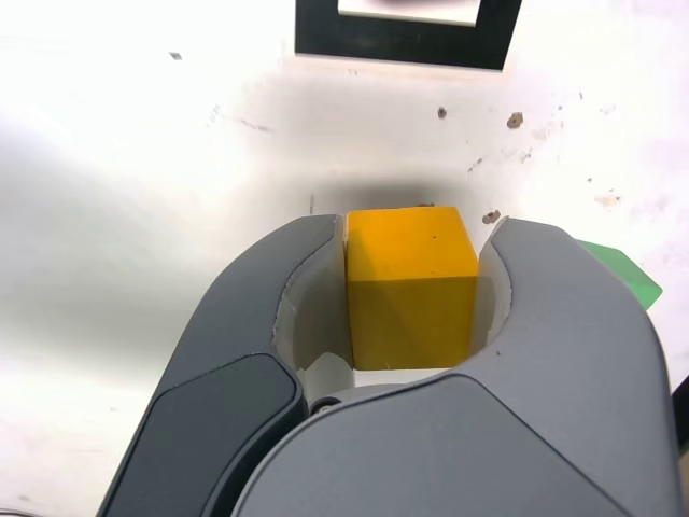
Would you say the spot at pixel (108, 452) sits under 30 inches away from the camera?
Answer: yes
What's the camera depth reading for the spot at pixel (153, 97), in inches? Just the number.
Answer: 7.7
Between the spot at pixel (20, 302) and the spot at pixel (27, 107), which is nearer the lens?
Answer: spot at pixel (27, 107)
Work out how far the spot at pixel (33, 317) is from the camera's viewpoint. I need it in inches. Just the number.
Answer: 10.5
